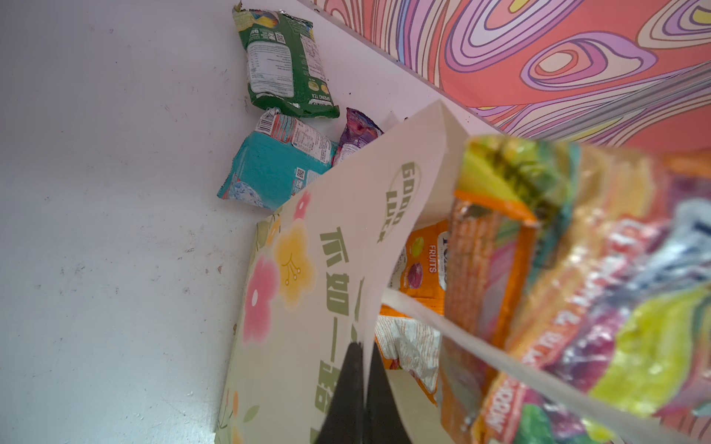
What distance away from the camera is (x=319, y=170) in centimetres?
32.6

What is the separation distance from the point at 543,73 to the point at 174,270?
2.619ft

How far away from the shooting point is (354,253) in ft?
0.345

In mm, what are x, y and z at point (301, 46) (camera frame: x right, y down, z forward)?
(-76, -226, 347)

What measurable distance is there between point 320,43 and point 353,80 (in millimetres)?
75

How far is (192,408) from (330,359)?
237 millimetres

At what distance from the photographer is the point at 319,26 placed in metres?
0.421

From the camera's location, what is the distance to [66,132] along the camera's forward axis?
227 mm

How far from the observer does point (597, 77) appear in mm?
588

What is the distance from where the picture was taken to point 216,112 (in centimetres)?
30.2

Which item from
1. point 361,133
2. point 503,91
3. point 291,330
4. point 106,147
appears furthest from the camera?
point 503,91

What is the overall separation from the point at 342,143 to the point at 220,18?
0.218 m

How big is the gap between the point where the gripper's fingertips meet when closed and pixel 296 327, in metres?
0.046

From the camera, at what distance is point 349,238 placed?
111 millimetres

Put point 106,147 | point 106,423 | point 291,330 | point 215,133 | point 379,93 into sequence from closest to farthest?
1. point 291,330
2. point 106,423
3. point 106,147
4. point 215,133
5. point 379,93

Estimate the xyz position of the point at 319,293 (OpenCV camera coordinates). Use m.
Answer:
(-0.018, 0.034, 0.119)

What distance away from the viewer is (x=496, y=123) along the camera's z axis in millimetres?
747

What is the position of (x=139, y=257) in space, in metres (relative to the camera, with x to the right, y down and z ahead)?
(-0.209, 0.035, 0.239)

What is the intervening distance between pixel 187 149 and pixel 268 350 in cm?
23.7

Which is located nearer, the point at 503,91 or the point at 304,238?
the point at 304,238

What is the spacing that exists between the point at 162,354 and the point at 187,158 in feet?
0.618

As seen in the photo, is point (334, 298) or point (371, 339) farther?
point (334, 298)

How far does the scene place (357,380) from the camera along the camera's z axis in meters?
0.074

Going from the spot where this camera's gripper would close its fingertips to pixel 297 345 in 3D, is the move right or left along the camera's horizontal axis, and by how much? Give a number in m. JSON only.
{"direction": "left", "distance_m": 0.029}

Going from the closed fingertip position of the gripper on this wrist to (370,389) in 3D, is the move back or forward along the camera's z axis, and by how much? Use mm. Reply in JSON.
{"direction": "back", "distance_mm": 25}

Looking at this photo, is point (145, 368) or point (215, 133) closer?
point (145, 368)

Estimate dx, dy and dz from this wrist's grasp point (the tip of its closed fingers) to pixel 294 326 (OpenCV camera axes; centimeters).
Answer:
(-3.3, 0.3, 3.6)
